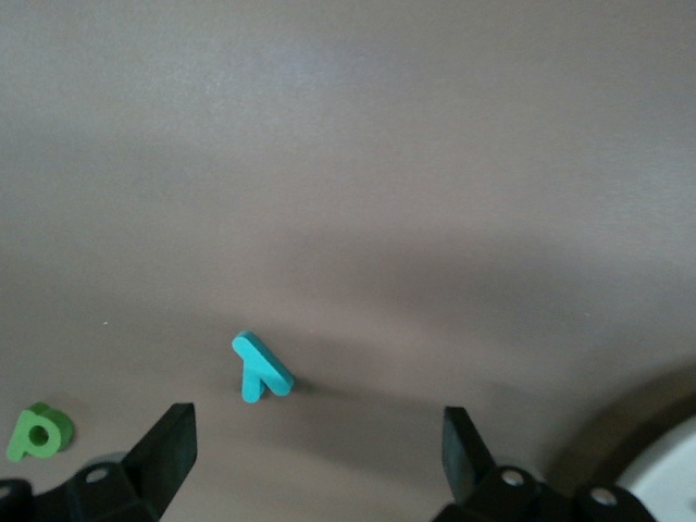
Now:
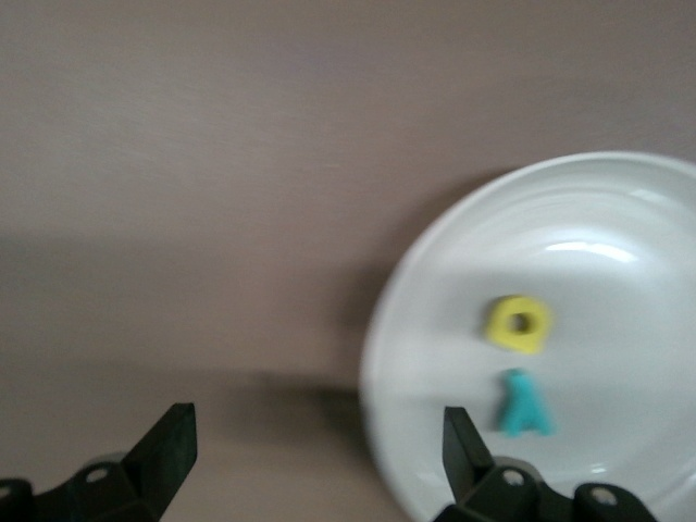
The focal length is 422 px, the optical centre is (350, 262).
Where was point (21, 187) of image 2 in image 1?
[257, 275]
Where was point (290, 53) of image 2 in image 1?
[579, 192]
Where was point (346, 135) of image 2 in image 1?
[615, 286]
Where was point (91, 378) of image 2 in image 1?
[287, 468]
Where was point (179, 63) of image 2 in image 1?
[455, 180]
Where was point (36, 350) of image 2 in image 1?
[238, 432]
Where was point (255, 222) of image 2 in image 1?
[493, 354]
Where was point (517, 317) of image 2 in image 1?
out of view
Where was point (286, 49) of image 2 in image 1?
[575, 186]
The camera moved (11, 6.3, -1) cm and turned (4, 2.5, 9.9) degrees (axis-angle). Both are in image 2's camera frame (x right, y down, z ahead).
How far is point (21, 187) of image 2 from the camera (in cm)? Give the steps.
In image 1: (257, 275)
Lens distortion: small
Corrected for the turn = (257, 275) rotated by (-4, -2.5, -9.9) degrees = (243, 322)
Parallax in x = 243 - 21 = 222 px
Pixels from centre = 243 - 350 = -107 px
Depth = (focal length * move right - pixels from centre * move ahead) / parallax = (422 * 11 - (-107) * (-1)) / 222 = (4642 - 107) / 222 = 4535 / 222 = 20.4 cm
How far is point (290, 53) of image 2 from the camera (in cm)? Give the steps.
In image 1: (579, 192)
Lens distortion: small
Corrected for the turn = (579, 192) rotated by (-4, -2.5, -9.9) degrees = (541, 188)
Parallax in x = 541 - 290 = 251 px
Pixels from centre = 541 - 350 = 191 px
Depth = (focal length * move right - pixels from centre * move ahead) / parallax = (422 * 11 - 191 * (-1)) / 251 = (4642 - (-191)) / 251 = 4833 / 251 = 19.3 cm
